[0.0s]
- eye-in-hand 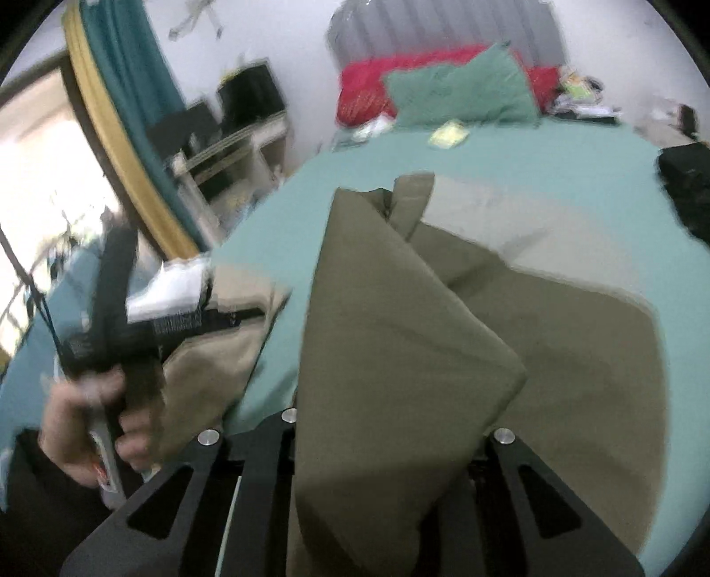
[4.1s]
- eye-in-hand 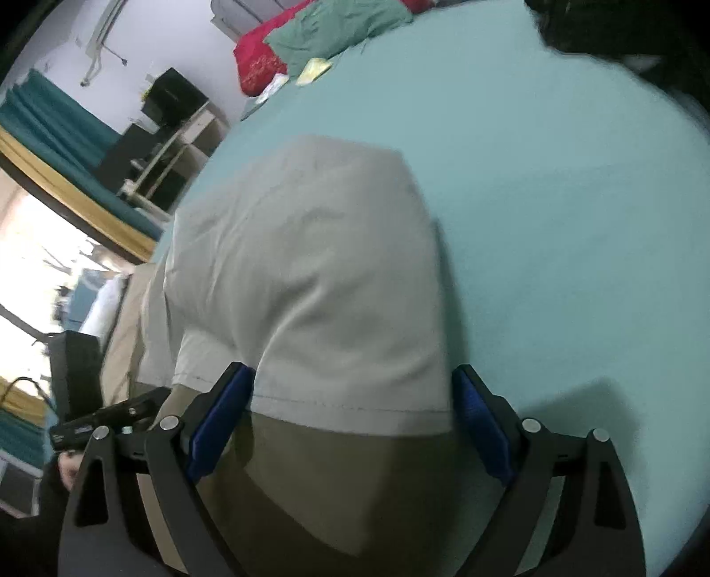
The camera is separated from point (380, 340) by 87 millimetres.
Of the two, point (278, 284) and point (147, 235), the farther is point (147, 235).
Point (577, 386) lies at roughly 66 millimetres from the camera.
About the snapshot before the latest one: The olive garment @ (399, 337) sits 88 millimetres from the camera.
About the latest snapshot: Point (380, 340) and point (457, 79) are 268 millimetres apart.
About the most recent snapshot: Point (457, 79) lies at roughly 193 millimetres from the camera.
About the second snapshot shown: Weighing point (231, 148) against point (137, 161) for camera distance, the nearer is point (231, 148).
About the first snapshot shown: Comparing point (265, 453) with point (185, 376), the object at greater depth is point (185, 376).
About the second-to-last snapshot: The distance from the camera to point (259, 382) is 302 millimetres.
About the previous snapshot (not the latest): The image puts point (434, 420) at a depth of 69 millimetres.
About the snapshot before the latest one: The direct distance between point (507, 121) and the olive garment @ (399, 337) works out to 1074 millimetres.
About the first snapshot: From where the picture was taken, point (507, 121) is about 740 millimetres away.
